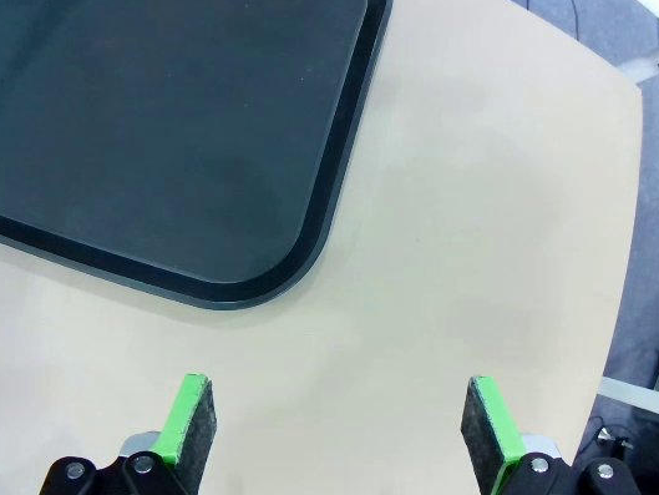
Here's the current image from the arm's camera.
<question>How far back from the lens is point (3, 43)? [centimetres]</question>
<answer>22.4cm.</answer>
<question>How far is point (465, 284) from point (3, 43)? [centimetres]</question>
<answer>35.8cm.</answer>
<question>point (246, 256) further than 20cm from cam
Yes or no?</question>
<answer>Yes.</answer>
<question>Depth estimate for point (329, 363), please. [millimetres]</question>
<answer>267mm.</answer>
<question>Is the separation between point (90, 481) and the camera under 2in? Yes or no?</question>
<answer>No.</answer>
